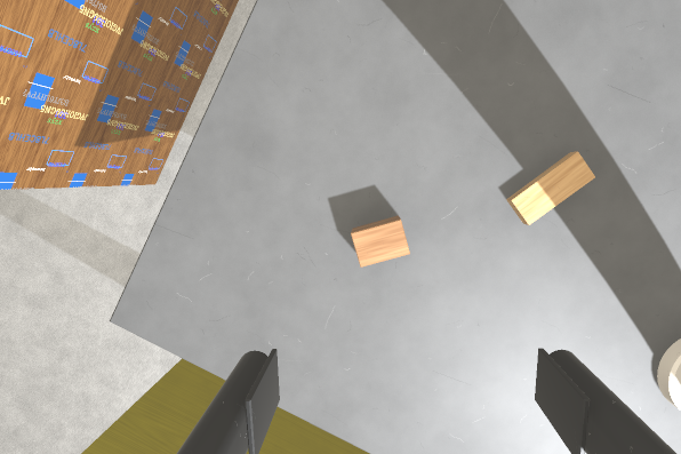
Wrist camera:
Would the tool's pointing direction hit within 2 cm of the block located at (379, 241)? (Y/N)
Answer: Y
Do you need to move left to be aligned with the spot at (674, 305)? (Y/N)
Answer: N
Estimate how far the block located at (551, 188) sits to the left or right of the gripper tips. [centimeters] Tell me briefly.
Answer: About 15.7 cm to the right, I think.
